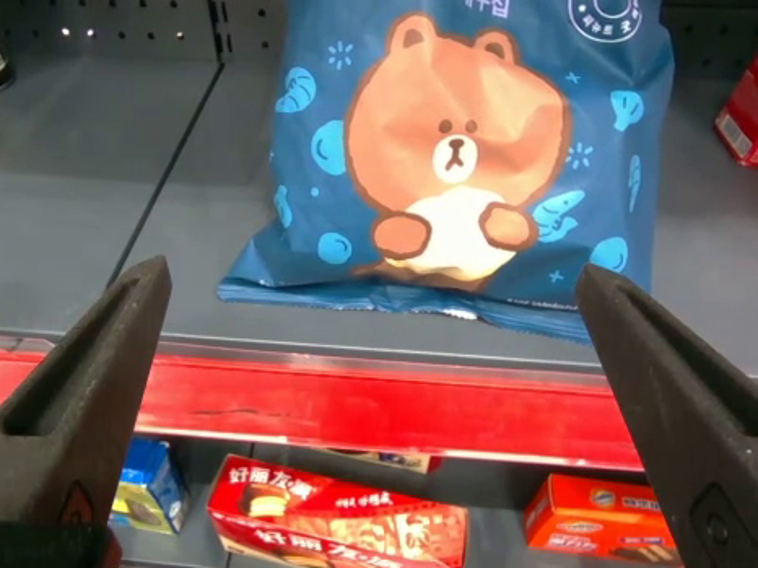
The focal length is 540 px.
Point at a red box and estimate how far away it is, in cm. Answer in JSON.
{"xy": [311, 521], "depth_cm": 45.4}
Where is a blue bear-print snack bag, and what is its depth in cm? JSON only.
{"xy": [469, 108], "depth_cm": 17.2}
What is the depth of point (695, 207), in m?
0.28
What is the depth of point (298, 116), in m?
0.19
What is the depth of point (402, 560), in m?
0.43
